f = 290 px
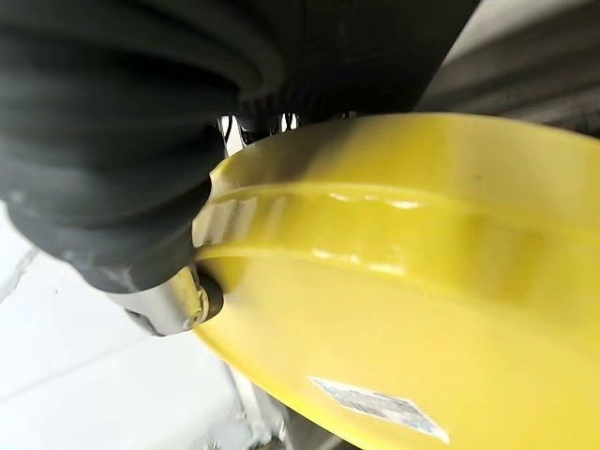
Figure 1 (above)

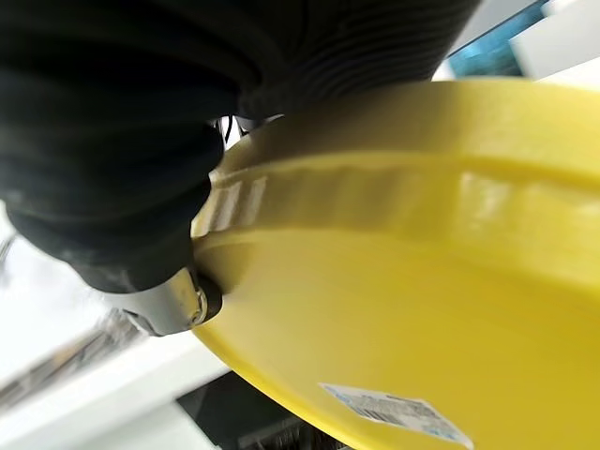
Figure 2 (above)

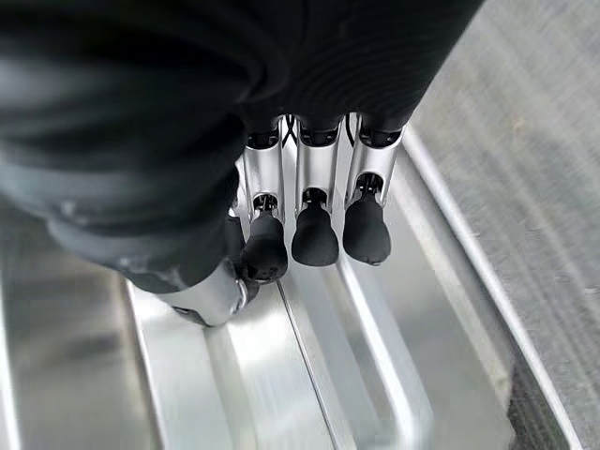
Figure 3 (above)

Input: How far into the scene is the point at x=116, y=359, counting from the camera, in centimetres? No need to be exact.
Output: Looks like 10 centimeters.
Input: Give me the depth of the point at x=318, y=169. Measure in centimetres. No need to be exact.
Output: I'd estimate 13 centimeters.
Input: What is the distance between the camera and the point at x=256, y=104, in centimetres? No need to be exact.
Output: 7 centimeters.
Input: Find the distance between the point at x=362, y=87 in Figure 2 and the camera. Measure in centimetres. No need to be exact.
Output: 7 centimeters.
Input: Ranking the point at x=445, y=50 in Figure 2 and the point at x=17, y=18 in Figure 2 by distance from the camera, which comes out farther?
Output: It's the point at x=445, y=50 in Figure 2.
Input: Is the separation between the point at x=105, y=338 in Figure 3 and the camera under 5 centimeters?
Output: nope
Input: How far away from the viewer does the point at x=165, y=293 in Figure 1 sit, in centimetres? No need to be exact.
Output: Roughly 8 centimeters from the viewpoint.
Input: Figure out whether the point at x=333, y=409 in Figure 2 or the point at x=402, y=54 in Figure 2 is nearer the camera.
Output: Looks like the point at x=402, y=54 in Figure 2.
